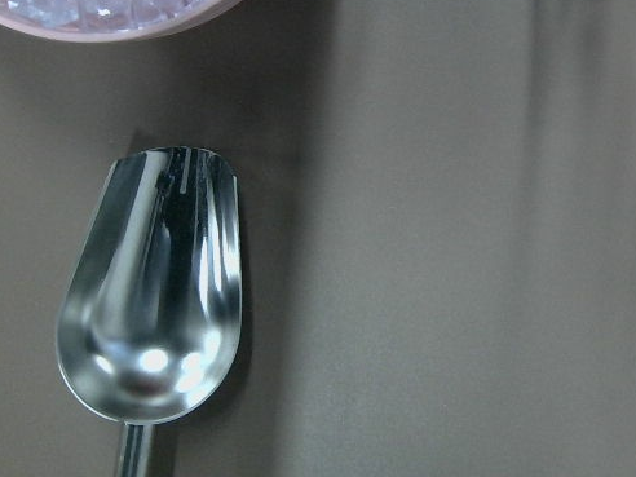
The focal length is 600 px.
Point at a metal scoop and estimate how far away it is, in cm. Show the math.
Location: (149, 316)
Edge pixels: (116, 419), (211, 152)
Size in the image = sqrt((211 - 116)**2 + (419 - 152)**2) = 283 px
True size ~ 14.9 cm
Distance from the camera = focal length * true size / size in the image = 600 * 14.9 / 283 = 31.6 cm
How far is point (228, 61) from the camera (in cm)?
35.3
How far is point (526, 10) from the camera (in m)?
0.352
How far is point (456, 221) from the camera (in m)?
0.355
